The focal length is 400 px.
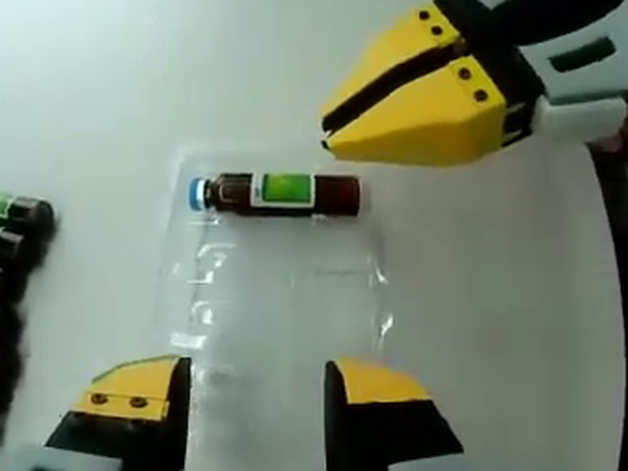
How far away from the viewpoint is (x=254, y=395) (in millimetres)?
138

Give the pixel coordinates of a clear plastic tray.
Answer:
(269, 321)

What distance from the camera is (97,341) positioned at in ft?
0.465

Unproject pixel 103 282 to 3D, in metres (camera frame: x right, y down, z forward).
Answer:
(-0.091, 0.022, 0.154)

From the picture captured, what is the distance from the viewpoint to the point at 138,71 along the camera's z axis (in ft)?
0.704

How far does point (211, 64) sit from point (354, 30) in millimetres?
98

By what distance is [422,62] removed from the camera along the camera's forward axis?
0.124 m

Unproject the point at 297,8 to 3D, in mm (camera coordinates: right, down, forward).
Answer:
(-7, -161, 246)

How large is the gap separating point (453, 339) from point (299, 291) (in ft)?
0.220

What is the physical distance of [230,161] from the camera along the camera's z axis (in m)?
0.185

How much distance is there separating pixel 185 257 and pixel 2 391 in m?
0.110

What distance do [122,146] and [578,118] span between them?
8.13 inches

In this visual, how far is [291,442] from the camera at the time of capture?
0.428ft

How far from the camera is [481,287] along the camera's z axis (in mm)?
159

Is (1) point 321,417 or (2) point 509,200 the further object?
(2) point 509,200

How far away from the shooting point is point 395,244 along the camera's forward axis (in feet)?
0.546

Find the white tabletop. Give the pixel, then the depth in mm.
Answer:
[110, 23], 242 mm

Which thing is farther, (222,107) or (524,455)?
(222,107)

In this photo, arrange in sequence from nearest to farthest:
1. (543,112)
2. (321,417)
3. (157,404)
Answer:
(157,404) → (543,112) → (321,417)
